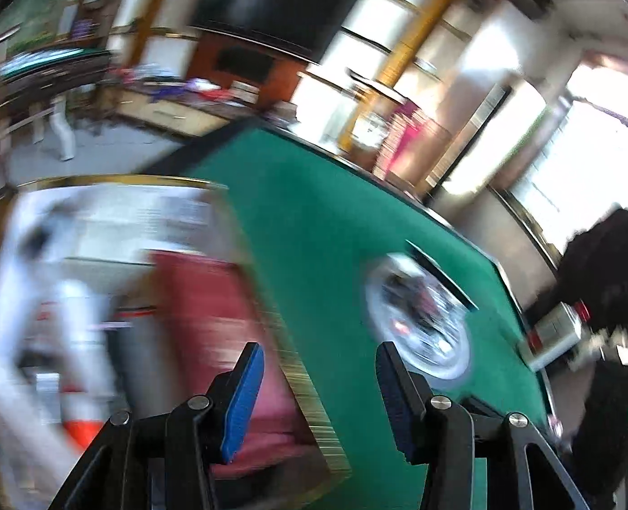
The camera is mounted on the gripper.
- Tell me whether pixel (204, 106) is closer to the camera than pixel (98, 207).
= no
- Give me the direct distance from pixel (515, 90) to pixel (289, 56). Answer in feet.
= 5.4
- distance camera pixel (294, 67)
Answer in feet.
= 5.9
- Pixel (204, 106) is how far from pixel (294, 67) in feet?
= 2.4
